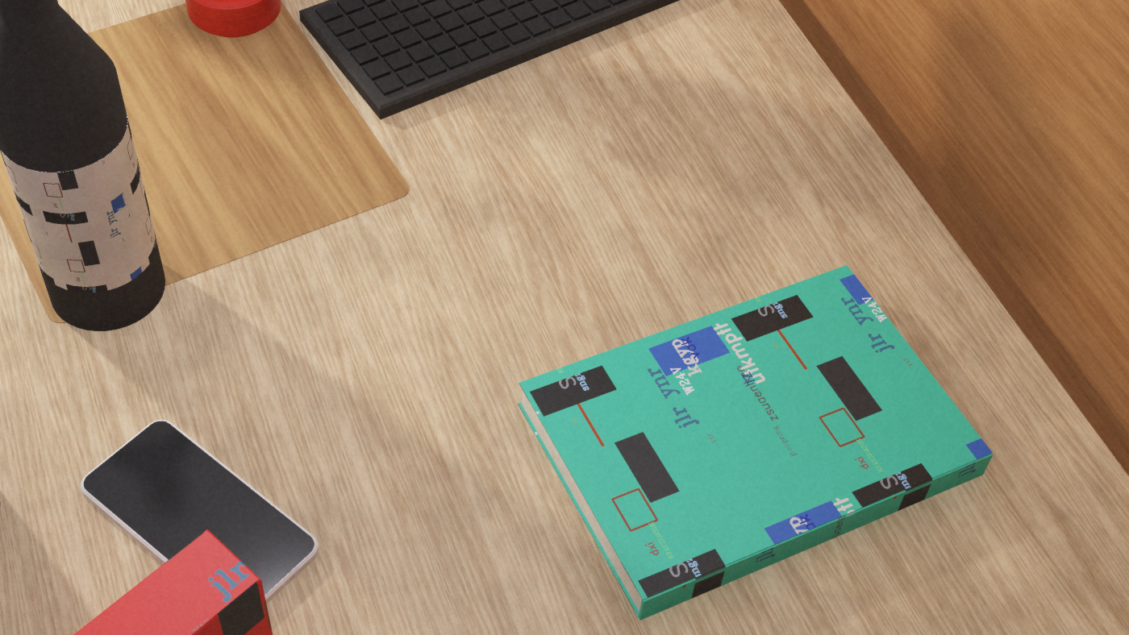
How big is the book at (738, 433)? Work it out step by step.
Physical span ≈ 25.0 cm
Opposite edges: (574, 503), (918, 357)
Span in pixels = sqrt((918 - 574)^2 + (503 - 357)^2) = 374 px
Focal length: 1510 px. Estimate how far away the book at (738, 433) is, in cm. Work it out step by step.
Distance = focal length * physical span / span in pixels = 1510 * 25.0 / 374 = 100.9 cm
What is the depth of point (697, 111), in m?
1.160
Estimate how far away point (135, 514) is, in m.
0.903
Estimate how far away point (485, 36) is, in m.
1.179
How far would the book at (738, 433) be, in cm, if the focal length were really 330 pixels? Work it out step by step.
Distance = focal length * physical span / span in pixels = 330 * 25.0 / 374 = 22.1 cm
